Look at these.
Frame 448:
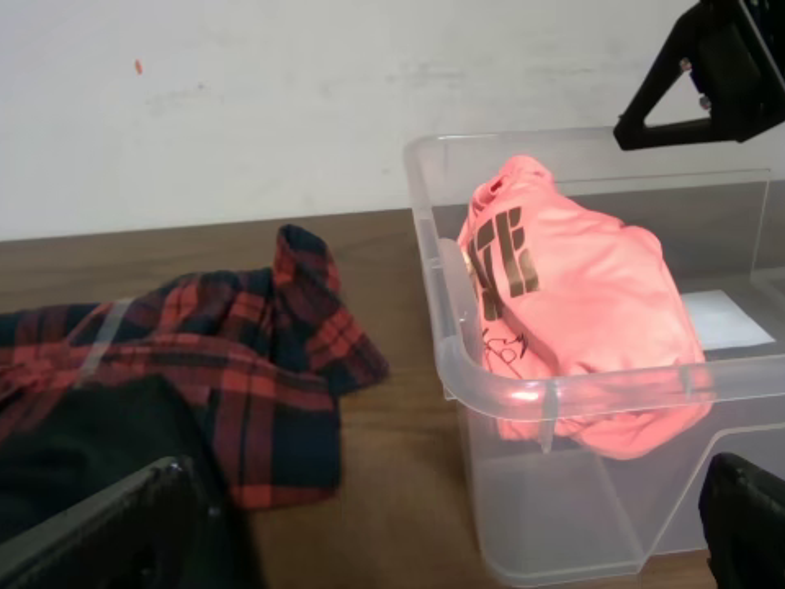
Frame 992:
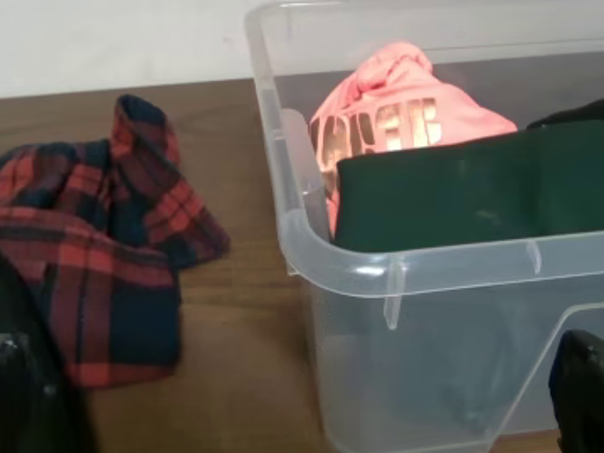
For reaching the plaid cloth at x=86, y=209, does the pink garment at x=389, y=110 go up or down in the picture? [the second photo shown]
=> down
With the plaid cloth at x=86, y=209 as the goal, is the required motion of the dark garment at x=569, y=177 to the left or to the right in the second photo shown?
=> left
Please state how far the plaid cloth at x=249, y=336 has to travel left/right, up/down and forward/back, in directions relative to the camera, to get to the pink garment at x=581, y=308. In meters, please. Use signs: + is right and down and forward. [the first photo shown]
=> (0.180, -0.020, -0.110)
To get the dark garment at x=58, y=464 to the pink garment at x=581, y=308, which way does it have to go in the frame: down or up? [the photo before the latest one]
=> up
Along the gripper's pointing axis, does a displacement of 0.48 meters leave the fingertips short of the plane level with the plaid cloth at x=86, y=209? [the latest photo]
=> No
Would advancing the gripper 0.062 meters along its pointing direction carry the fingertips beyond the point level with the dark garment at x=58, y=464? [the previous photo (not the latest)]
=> No
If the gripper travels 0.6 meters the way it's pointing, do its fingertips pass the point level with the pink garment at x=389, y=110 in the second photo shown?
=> Yes
